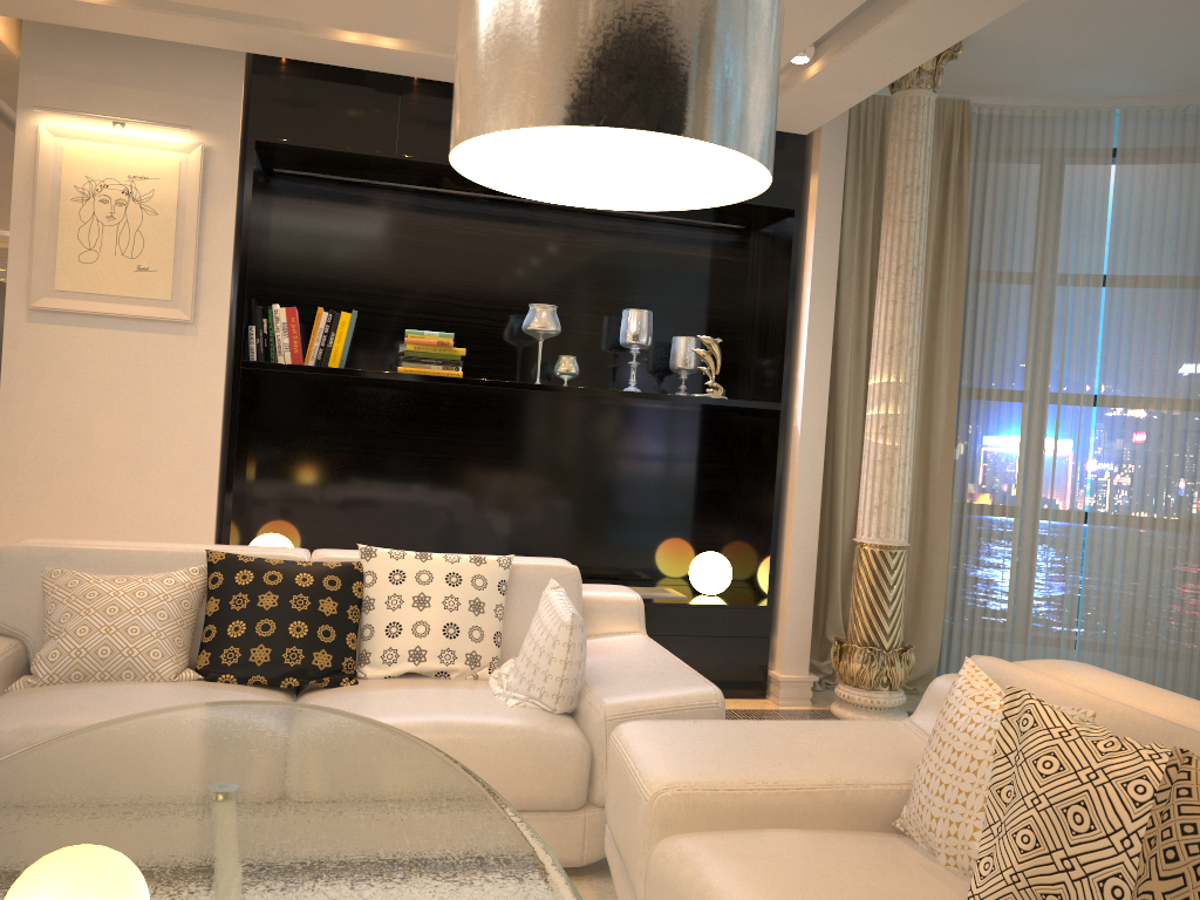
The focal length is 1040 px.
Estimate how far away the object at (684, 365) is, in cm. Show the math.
Edges: (684, 335), (684, 395)
True span ≈ 29.7 cm
Span in pixels = 395 - 335 = 60 px
Distance = focal length × true span / span in pixels = 1040 × 29.7 / 60 = 514.8 cm
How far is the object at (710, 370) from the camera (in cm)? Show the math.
Edges: (707, 335), (711, 397)
True span ≈ 29.5 cm
Span in pixels = √((711 - 707)² + (397 - 335)²) = 62 px
Distance = focal length × true span / span in pixels = 1040 × 29.5 / 62 = 494.8 cm
